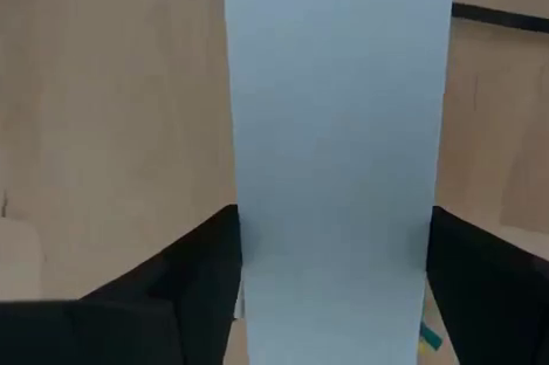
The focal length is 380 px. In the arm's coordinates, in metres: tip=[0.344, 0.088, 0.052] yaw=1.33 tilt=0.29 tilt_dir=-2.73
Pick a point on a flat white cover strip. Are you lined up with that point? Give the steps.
Flat white cover strip: at (336, 96)
Going straight down, the gripper lands at: (332, 219)
Error right in the picture ≈ 0.001 m
Error up in the picture ≈ 0.034 m
Picture right, in the arm's axes = (cos(yaw), sin(yaw)) = (cos(1.33), sin(1.33)) = (0.238, 0.971)
Picture up, in the arm's axes = (-sin(yaw), cos(yaw)) = (-0.971, 0.238)
Move = error right × picture right + error up × picture up = 0.001 × (0.238, 0.971) + 0.034 × (-0.971, 0.238) = (-0.033, 0.009) m
Goal = tip + move = (0.344, 0.088) + (-0.033, 0.009) = (0.311, 0.097) m
Distance to move = √((-0.033)² + 0.009²) = 0.034 m
Lined up (within 0.02 m)? 0.034 ≥ 0.02, so no
